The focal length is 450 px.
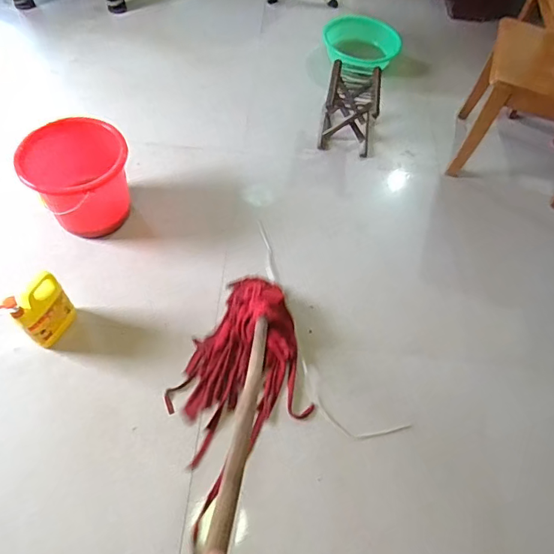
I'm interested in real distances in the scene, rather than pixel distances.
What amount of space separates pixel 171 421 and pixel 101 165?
77.2 cm

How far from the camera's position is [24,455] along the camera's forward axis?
1138 millimetres

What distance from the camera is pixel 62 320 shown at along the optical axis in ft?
4.179

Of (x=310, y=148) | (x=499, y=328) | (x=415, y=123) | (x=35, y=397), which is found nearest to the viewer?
(x=35, y=397)

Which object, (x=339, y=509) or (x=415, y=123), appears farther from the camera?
(x=415, y=123)

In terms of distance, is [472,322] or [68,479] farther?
[472,322]

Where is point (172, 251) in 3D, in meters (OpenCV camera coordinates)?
(-0.350, -0.085, 1.522)

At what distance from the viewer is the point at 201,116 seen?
1.910 metres

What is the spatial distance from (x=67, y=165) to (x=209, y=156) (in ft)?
1.842

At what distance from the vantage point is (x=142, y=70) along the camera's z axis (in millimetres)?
2204

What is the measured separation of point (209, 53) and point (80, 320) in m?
1.583

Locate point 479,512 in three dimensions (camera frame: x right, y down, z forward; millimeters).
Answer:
(581, 676, 1302)

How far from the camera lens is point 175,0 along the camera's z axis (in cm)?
219.5

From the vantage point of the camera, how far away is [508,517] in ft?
4.239

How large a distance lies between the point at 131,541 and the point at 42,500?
241 mm

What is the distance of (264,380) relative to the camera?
1.255 m

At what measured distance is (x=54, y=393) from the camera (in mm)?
1224

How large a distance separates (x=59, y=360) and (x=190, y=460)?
0.468 meters

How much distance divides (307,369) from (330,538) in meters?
0.426

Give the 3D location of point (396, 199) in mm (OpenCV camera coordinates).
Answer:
(427, -278, 1629)

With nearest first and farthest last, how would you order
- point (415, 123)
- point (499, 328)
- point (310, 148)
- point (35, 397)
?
1. point (35, 397)
2. point (499, 328)
3. point (310, 148)
4. point (415, 123)

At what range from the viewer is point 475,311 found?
4.619 feet

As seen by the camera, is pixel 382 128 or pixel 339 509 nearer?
pixel 339 509
